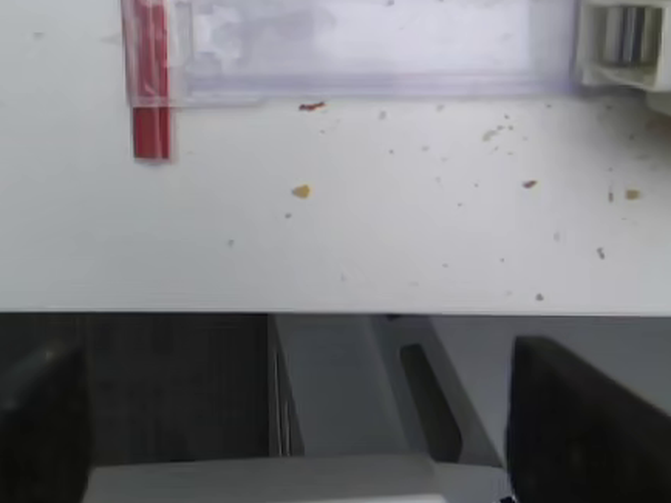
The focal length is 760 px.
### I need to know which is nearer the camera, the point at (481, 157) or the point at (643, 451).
I'd say the point at (643, 451).

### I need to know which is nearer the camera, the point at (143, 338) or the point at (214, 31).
I'd say the point at (214, 31).

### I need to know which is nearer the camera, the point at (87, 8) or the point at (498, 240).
I'd say the point at (87, 8).

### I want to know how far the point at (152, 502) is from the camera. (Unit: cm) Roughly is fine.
22 cm, roughly.

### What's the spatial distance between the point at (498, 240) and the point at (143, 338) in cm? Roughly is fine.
That's roughly 83 cm.

